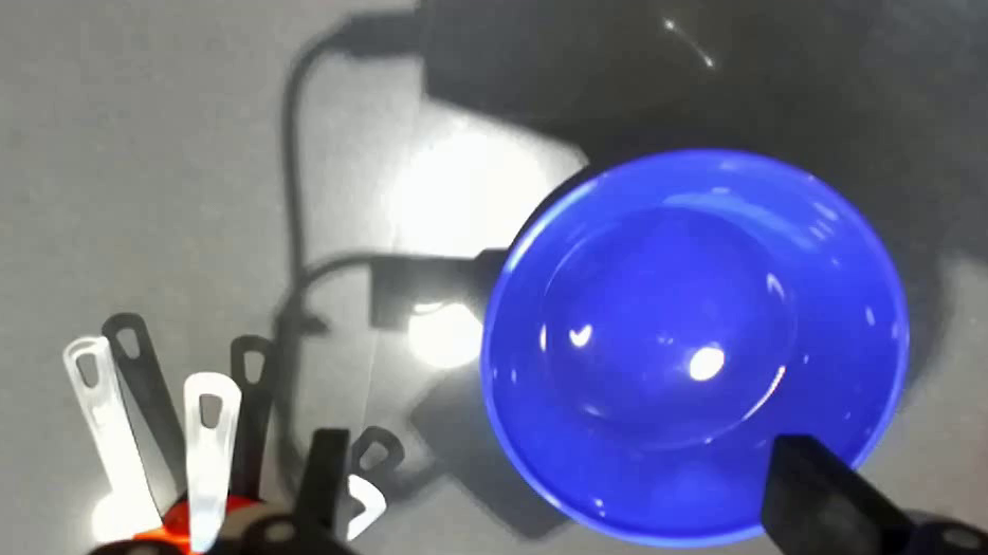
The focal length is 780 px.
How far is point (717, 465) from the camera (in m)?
0.305
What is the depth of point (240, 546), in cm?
11.3
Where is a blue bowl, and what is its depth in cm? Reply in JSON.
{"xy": [698, 313], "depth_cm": 30.2}
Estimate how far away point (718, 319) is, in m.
0.302
